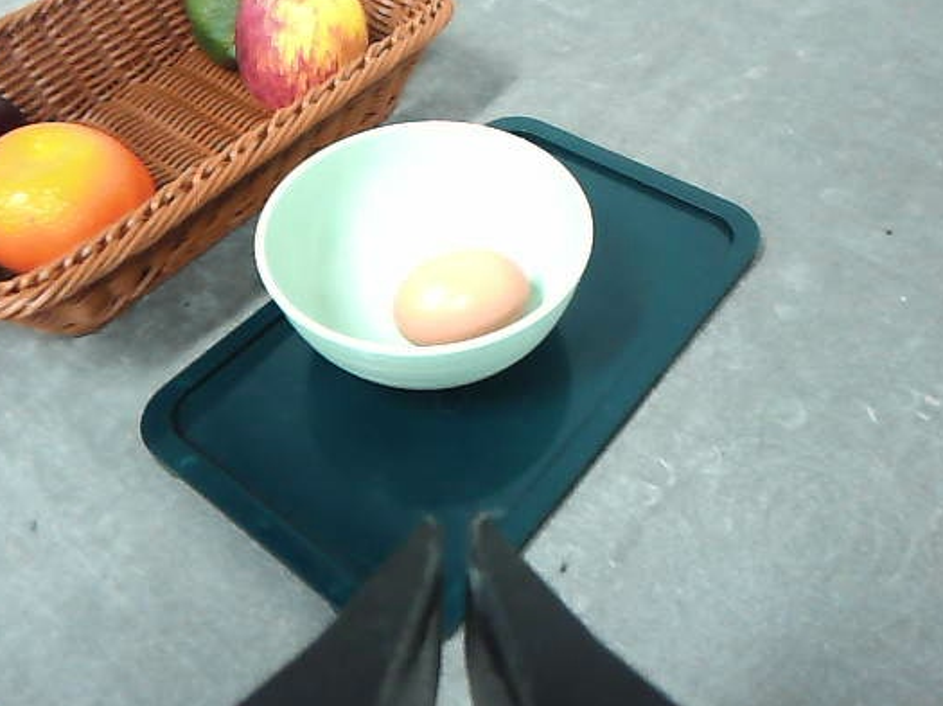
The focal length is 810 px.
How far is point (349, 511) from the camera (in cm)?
31.1
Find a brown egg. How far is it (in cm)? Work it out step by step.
Location: (466, 293)
Opposite edges: (393, 312), (527, 278)
Span in pixels = sqrt((527 - 393)^2 + (312 - 278)^2) = 138 px
Real span ≈ 5.7 cm
Depth = focal length * real span / span in pixels = 810 * 5.7 / 138 = 33.5 cm
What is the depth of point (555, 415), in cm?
33.4
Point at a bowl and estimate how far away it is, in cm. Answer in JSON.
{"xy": [397, 194], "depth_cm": 37.3}
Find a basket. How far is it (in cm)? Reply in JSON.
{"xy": [103, 54], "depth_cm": 45.9}
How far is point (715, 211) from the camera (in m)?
0.397
